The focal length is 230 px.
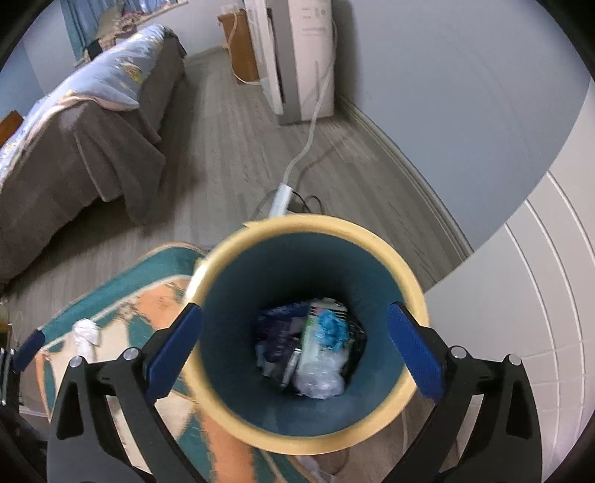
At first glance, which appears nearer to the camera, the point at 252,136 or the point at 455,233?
the point at 455,233

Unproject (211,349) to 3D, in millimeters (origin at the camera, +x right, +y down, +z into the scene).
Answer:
(-96, 123, 233)

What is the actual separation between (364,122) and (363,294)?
64.5 centimetres

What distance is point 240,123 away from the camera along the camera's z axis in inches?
33.97

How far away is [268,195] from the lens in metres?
0.640

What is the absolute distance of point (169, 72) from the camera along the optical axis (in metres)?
0.976

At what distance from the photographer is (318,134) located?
0.767m

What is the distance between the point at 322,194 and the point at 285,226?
38.9 cm

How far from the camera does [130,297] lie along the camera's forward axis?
0.839ft

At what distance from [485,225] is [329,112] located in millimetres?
714

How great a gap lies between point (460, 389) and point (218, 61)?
2509 mm

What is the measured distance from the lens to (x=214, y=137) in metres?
0.831

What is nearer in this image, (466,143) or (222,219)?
(466,143)

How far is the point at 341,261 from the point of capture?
29.4 centimetres

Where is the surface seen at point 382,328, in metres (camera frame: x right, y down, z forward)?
(0.122, 0.118, 0.285)

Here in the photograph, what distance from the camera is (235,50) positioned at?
92.7 cm

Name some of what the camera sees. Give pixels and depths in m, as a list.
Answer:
- floor (231, 148): 0.774 m

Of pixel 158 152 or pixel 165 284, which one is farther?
pixel 158 152
